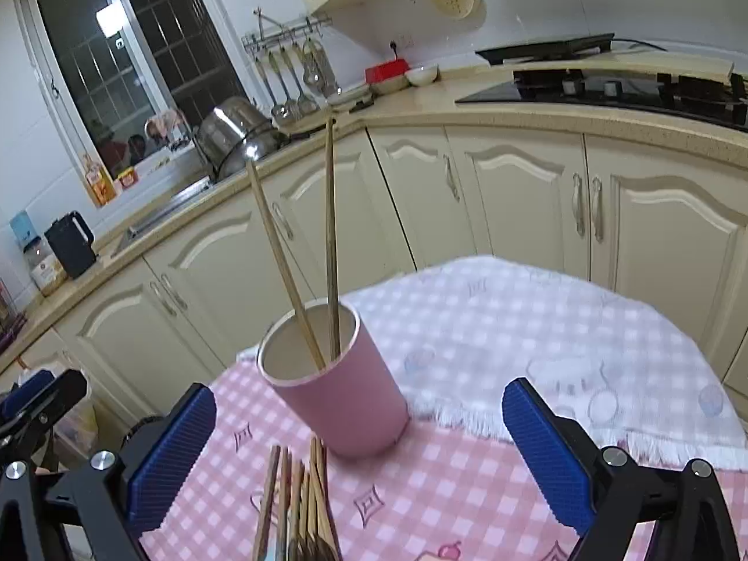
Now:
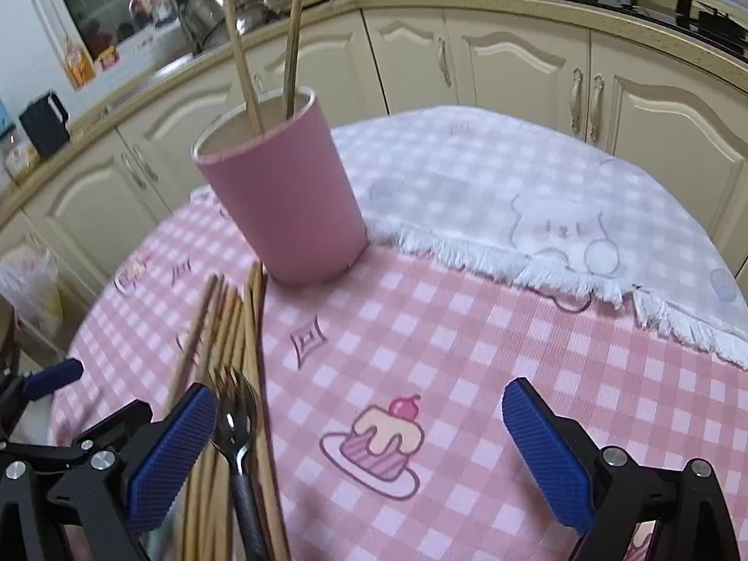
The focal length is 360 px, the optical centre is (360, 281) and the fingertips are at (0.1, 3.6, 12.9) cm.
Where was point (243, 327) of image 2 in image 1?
[313, 495]
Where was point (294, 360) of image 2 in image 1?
[359, 520]
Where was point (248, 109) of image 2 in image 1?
[297, 315]
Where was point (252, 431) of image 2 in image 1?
out of view
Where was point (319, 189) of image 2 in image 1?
[371, 394]
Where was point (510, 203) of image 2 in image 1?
[525, 369]
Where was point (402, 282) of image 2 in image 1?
[441, 453]
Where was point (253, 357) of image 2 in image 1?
[326, 521]
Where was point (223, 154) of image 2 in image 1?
[293, 382]
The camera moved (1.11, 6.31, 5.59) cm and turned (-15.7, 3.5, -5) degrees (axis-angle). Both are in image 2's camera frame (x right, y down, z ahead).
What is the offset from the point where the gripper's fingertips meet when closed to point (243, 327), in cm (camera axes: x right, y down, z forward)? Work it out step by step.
Match in image 1: (313, 495)
Lens distortion: too large to triangulate
Estimated depth ≈ 22.5 cm
Right of the camera ≈ -7.6 cm
Down from the camera ≈ 2.9 cm
Offset = (right, down, depth) − fingertips = (-7.6, 2.9, 22.5) − (0.1, 3.6, 12.9) = (-7.7, -0.7, 9.6) cm
Would the fingertips close on that exact spot? no
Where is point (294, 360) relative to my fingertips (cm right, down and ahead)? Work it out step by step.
Match in image 1: (359, 520)
Lens distortion: too large to triangulate
Estimated depth ≈ 20.9 cm
Right of the camera = (x − centre x) × depth ÷ focal length = (294 − 360) × 20.9 ÷ 360 = -3.8 cm
Down from the camera = (y − centre y) × depth ÷ focal length = (360 − 281) × 20.9 ÷ 360 = 4.6 cm
Offset = (right, down, depth) − fingertips = (-3.8, 4.6, 20.9) − (0.1, 3.6, 12.9) = (-3.9, 1.0, 8.0) cm
Would the fingertips close on that exact spot? no
